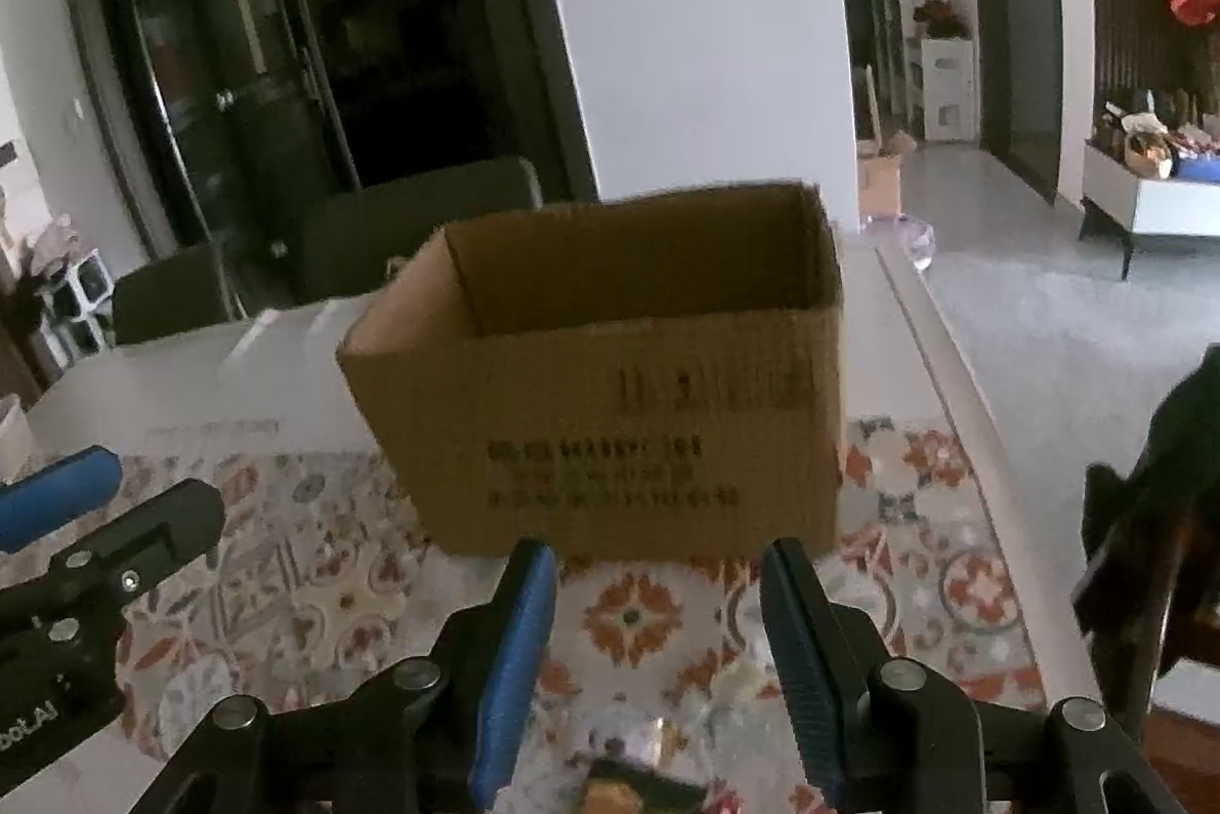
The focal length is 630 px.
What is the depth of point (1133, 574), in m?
0.305
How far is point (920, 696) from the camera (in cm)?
7.0
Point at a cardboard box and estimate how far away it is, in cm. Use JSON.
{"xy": [623, 378], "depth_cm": 25.2}
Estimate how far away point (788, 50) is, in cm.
117.7
